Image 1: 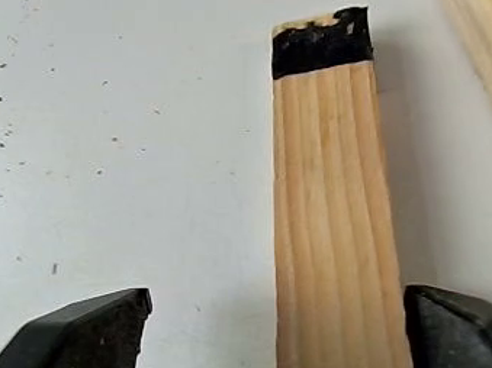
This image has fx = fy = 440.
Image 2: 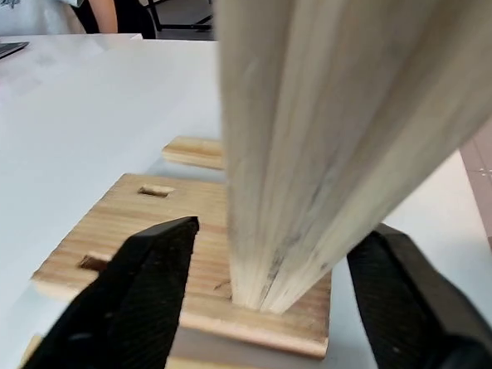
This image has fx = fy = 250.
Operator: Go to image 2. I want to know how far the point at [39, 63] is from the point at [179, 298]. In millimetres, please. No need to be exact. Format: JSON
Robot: {"value_mm": 879}
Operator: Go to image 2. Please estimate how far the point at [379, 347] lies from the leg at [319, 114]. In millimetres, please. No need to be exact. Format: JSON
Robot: {"value_mm": 62}
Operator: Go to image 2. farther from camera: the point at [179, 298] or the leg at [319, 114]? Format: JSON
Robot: {"value": "point at [179, 298]"}
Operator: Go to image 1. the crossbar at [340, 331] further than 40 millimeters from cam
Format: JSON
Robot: {"value": true}
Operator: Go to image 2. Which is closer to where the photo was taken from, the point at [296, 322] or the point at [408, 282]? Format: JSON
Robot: {"value": "point at [408, 282]"}
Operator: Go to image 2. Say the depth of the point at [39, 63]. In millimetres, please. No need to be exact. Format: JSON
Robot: {"value_mm": 705}
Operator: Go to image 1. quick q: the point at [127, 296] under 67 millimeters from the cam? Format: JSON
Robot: {"value": false}
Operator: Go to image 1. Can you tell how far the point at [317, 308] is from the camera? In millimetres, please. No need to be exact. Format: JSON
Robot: {"value_mm": 89}
